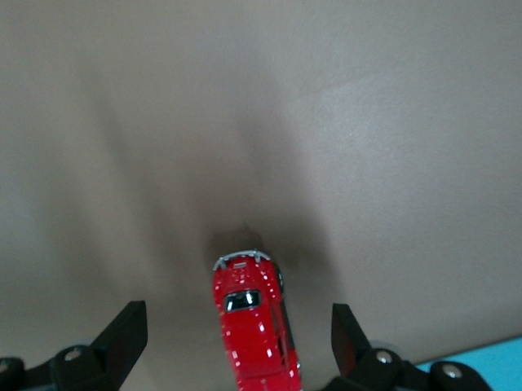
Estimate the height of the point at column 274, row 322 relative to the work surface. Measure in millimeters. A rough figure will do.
about 32 mm

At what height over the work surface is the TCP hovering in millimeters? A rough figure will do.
about 58 mm

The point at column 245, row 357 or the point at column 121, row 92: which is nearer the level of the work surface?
the point at column 121, row 92

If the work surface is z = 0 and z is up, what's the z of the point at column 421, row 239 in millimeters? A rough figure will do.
about 0 mm

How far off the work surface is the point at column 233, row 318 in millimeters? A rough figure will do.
about 37 mm

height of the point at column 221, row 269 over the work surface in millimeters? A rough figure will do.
about 17 mm

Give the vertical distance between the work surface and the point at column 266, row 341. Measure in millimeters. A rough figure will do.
about 40 mm

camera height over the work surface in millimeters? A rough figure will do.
about 207 mm

